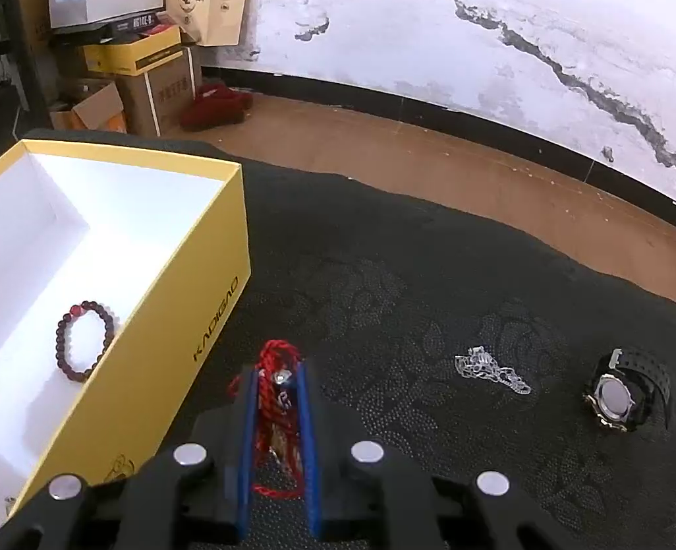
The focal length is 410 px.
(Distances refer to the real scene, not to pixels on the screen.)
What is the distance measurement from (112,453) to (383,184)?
113.3 cm

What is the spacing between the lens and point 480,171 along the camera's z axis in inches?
51.79

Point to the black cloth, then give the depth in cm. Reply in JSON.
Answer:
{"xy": [474, 274], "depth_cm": 35.8}

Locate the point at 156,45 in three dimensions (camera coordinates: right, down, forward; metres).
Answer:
(-0.558, -0.747, 1.055)

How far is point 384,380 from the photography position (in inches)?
11.04

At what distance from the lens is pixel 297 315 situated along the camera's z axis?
311mm

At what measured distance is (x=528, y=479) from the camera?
234mm

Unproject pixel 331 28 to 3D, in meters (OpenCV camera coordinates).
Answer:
(0.007, -0.913, 1.304)

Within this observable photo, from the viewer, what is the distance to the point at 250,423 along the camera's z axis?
9.0cm

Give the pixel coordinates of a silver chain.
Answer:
[491,369]

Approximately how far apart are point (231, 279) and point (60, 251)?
195 mm

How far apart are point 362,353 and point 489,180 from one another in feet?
3.84

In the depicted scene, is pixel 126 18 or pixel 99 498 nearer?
pixel 99 498

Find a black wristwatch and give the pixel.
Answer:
(626, 392)

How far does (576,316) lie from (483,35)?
122.0 centimetres

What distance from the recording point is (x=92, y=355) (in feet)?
0.86

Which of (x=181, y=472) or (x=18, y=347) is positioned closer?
(x=181, y=472)

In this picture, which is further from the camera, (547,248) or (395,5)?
(395,5)

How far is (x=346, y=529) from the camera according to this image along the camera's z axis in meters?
0.07

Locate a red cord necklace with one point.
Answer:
(272, 370)

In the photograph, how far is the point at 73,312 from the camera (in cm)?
27.9
